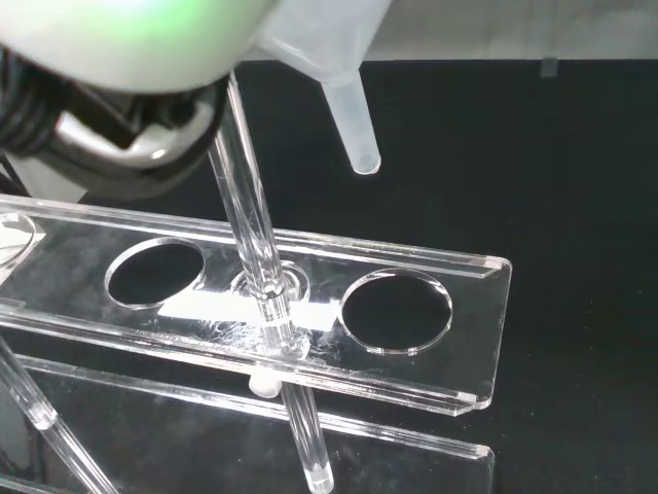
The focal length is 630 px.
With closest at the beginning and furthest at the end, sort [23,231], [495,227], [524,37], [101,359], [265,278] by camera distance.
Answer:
[265,278] < [23,231] < [101,359] < [495,227] < [524,37]

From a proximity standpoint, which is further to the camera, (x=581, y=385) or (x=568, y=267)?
(x=568, y=267)

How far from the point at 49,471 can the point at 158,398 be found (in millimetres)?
81

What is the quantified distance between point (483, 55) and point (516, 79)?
87mm

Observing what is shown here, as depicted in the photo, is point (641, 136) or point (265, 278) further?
point (641, 136)

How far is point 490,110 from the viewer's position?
69.0 centimetres

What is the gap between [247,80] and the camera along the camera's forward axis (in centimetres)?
81.3

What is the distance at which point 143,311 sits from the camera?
0.268 metres

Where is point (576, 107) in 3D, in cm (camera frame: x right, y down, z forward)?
(26.0, -15.0, 67.6)

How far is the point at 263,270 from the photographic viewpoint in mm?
260

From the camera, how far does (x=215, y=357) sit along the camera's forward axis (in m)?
0.249

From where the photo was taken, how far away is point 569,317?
0.466m

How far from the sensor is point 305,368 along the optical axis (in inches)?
9.46

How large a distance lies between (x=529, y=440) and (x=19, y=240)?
316 mm

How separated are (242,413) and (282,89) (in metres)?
0.470

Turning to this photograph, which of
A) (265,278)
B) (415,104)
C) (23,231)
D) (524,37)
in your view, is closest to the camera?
(265,278)

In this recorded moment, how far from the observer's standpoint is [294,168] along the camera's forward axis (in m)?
0.654

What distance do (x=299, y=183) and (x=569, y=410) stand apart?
13.25 inches

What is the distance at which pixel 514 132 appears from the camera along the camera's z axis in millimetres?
654

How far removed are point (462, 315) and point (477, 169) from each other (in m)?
0.392

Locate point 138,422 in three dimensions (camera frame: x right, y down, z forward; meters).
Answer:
(-0.134, 0.121, 0.439)

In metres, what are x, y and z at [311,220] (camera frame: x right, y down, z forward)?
(-0.020, -0.026, 0.586)

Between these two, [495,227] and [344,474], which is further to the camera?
[495,227]
